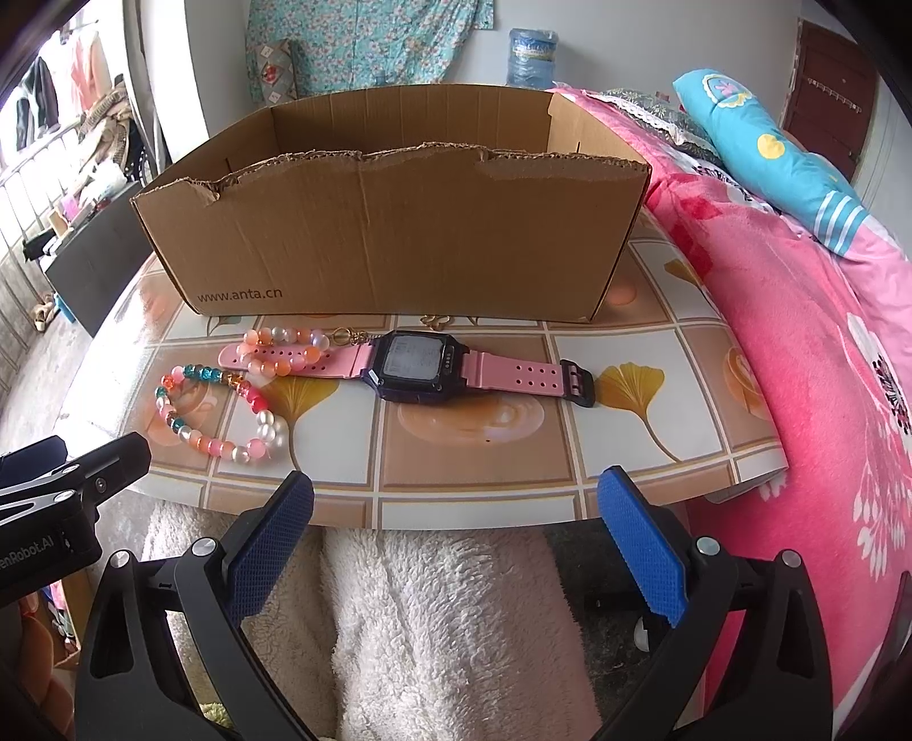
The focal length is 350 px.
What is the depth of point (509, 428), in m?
0.17
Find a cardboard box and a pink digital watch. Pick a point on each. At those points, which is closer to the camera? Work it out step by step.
Cardboard box: at (324, 204), depth ≈ 15.2 cm
Pink digital watch: at (406, 366), depth ≈ 18.4 cm
Comparison: 15.2 < 18.4
Closer: cardboard box
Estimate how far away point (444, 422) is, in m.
0.18
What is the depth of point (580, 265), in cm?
17.9
